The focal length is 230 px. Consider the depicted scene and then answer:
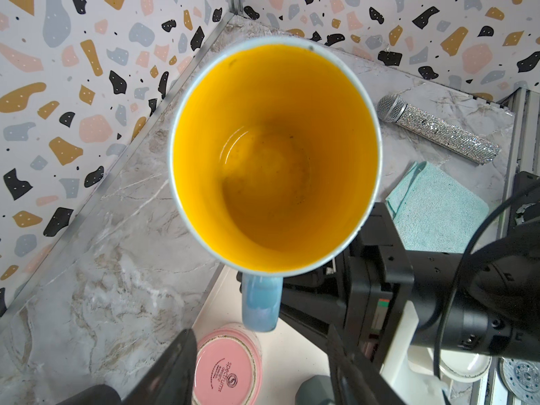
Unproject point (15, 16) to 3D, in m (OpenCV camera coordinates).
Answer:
(-0.316, -0.216, 0.284)

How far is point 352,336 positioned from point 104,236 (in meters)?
0.452

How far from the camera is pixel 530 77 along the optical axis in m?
0.530

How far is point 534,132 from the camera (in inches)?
19.86

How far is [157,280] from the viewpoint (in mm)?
387

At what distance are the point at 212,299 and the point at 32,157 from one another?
1.156ft

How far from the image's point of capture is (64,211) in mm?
421

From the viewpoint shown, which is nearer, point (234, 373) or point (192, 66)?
point (234, 373)

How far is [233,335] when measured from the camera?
256 mm

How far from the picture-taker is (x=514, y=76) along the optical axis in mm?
539

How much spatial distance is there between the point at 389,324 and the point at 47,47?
504mm

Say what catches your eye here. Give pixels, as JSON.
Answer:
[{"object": "mug", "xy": [273, 158]}]

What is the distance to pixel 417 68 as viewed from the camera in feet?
1.981

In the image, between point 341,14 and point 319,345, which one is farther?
point 341,14

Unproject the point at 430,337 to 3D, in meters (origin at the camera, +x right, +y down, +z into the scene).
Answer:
(0.092, 0.073, 0.131)

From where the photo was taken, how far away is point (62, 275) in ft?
1.265

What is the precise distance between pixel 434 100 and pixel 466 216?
261 millimetres

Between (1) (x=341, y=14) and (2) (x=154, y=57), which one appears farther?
(1) (x=341, y=14)
